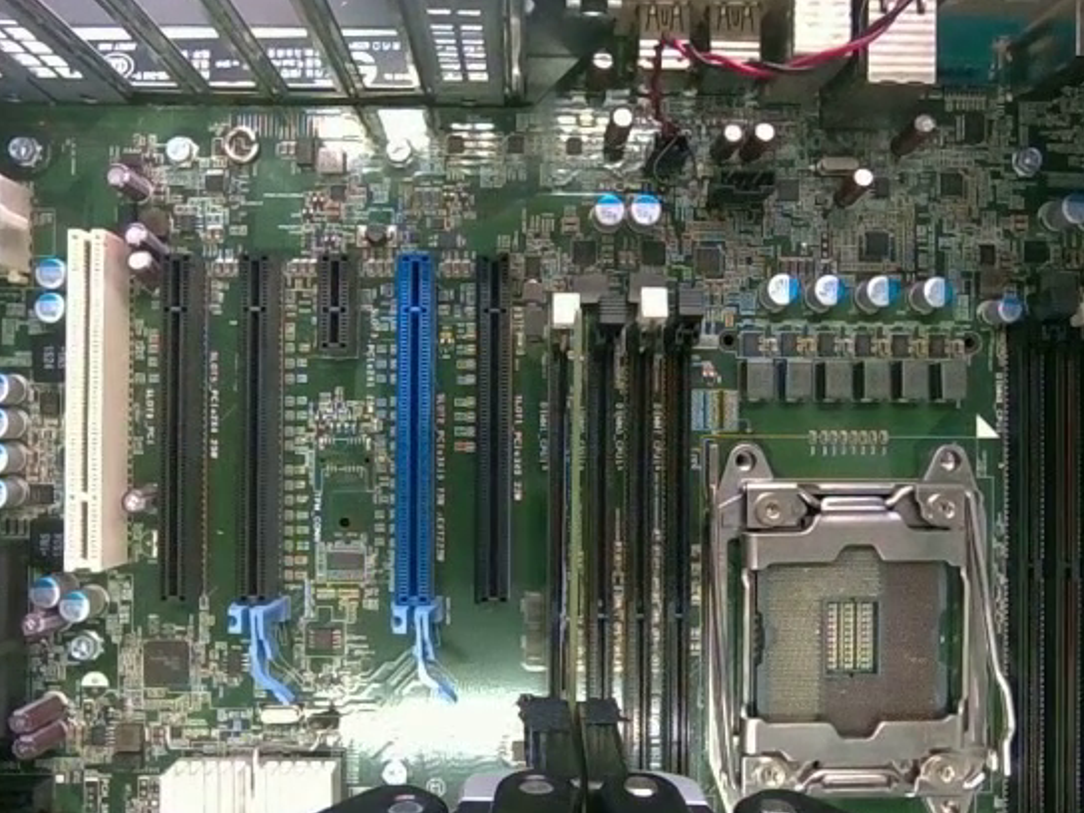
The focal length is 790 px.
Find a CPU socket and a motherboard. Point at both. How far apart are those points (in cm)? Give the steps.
CPU socket: at (849, 610), depth ≈ 20.7 cm
Motherboard: at (421, 423), depth ≈ 20.3 cm
Difference across the image ≈ 12.3 cm
Depth difference = 20.7 - 20.3 = 0.4 cm
Total distance = √(difference across the image² + depth difference²) = √(12.3² + 0.4²) = 12.3 cm
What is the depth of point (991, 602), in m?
0.209
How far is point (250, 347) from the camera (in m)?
0.206
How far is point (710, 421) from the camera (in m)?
0.210
